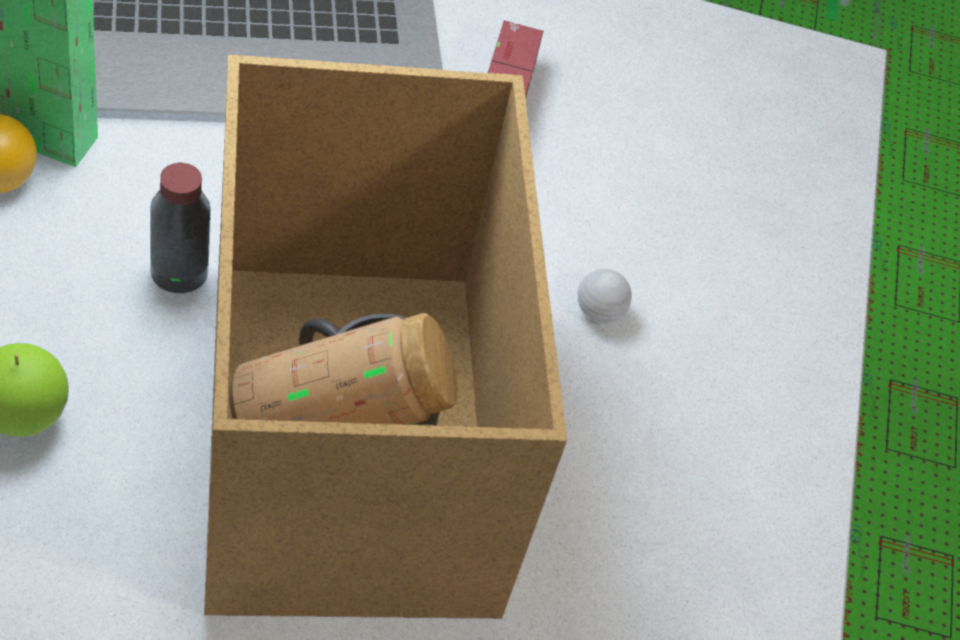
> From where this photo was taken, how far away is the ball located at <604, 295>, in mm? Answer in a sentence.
The camera is 1216 millimetres from the ball located at <604, 295>.
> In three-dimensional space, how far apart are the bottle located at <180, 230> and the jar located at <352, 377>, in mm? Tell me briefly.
Close to 240 millimetres.
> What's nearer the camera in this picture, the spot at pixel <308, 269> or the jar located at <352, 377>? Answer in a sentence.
Pretty sure it's the jar located at <352, 377>.
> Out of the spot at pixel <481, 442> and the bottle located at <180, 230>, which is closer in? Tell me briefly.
The spot at pixel <481, 442>.
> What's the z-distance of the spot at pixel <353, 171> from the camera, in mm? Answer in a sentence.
The spot at pixel <353, 171> sits about 1139 millimetres away.
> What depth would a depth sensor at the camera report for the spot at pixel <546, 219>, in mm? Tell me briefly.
Somewhere near 1307 millimetres.
